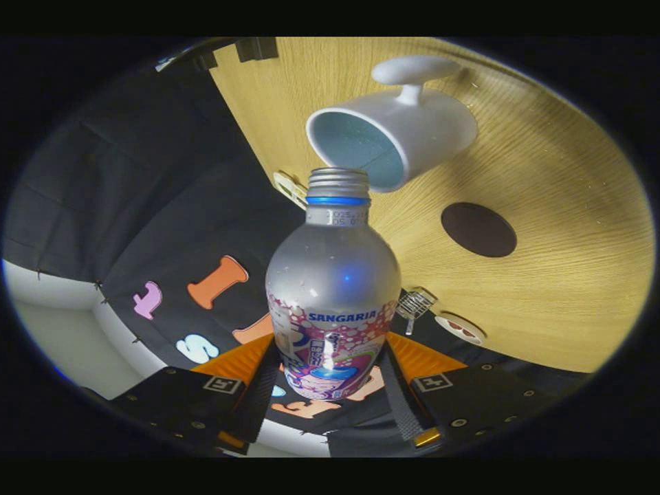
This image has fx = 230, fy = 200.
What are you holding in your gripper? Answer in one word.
Bottle
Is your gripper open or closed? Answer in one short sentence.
My gripper is partly open, with its fingers closed around an object.
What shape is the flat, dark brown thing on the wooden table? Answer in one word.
Round
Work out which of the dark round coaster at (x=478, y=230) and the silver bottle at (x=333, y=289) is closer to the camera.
the silver bottle
